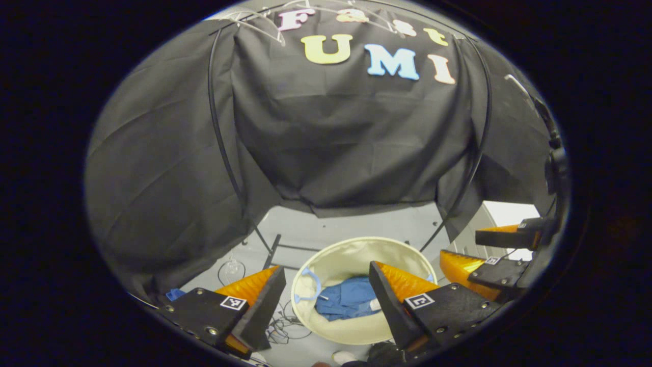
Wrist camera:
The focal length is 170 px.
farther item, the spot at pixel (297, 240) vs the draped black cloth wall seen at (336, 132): spot at pixel (297, 240)
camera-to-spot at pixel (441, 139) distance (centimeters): 85.7
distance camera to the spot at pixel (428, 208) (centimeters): 114.9
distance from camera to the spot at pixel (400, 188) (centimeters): 111.0
